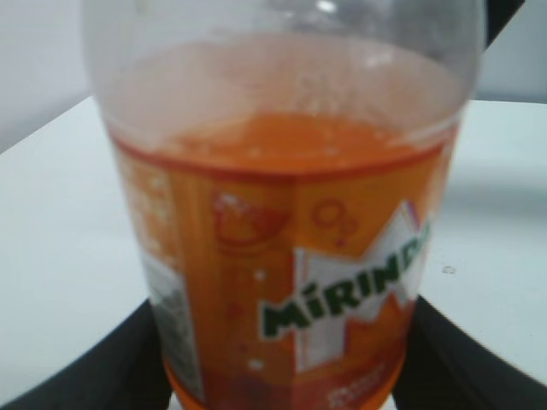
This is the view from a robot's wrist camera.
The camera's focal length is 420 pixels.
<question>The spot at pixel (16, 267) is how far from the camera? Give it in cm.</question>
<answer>around 26.8 cm</answer>
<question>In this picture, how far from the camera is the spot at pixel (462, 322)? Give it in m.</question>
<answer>around 0.239 m</answer>
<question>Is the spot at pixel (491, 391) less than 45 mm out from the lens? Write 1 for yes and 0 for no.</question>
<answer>0</answer>
